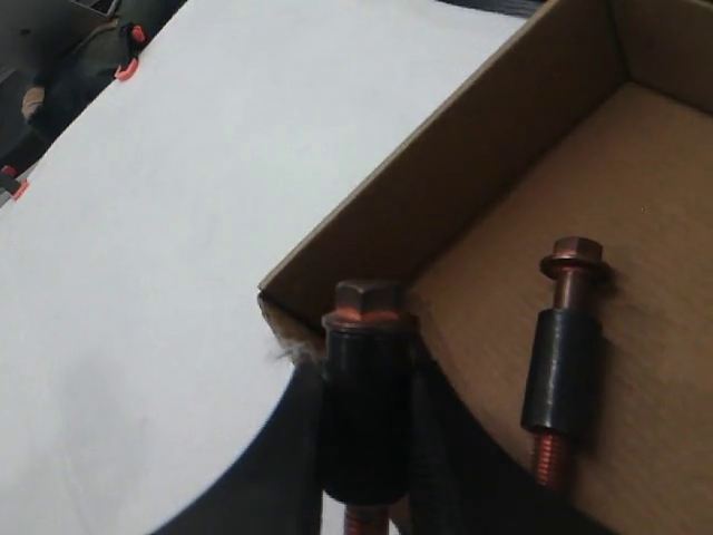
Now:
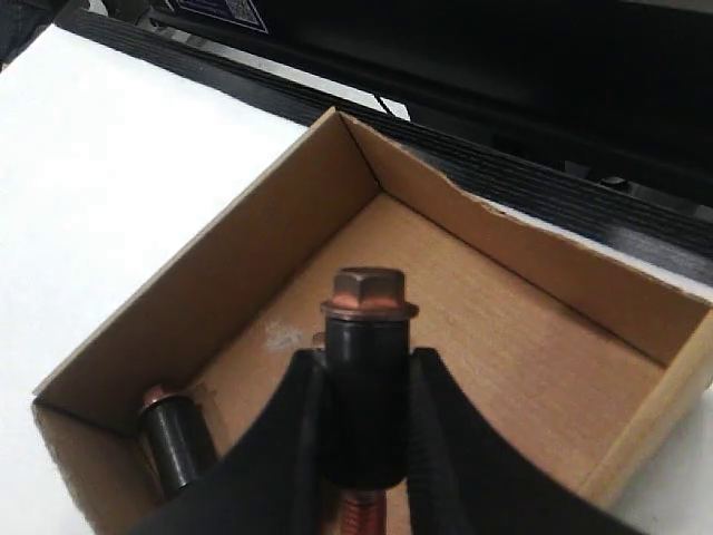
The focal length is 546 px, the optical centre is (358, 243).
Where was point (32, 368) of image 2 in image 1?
[239, 273]
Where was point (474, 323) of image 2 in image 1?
out of view
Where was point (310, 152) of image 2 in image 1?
[556, 24]
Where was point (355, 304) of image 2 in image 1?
moved
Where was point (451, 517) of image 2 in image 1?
on the gripper
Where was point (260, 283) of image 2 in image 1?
[478, 188]
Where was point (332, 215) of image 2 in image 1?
[566, 109]
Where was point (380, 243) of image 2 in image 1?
[628, 141]
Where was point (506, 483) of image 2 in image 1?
on the gripper
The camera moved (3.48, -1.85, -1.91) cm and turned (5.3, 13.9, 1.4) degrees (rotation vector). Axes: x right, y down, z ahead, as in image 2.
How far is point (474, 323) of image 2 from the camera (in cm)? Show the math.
Match in image 1: out of view, so can't triangulate
Depth ≈ 19.7 cm
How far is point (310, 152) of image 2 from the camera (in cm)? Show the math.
Match in image 1: (556, 24)
Lens distortion: small
Without the rotation = (556, 24) rotated by (-5.3, -13.9, -1.4) degrees = (408, 88)
Shift in x = 408 − 310 = 98 px
Pixels from centre = 408 − 358 = 50 px
Depth = (focal length × move right − pixels from centre × move ahead) ÷ shift = (546 × 3.48 − 50 × (-1.91)) ÷ 98 = (1900.08 − (-95.5)) ÷ 98 = 1995.58 ÷ 98 = 20.4 cm
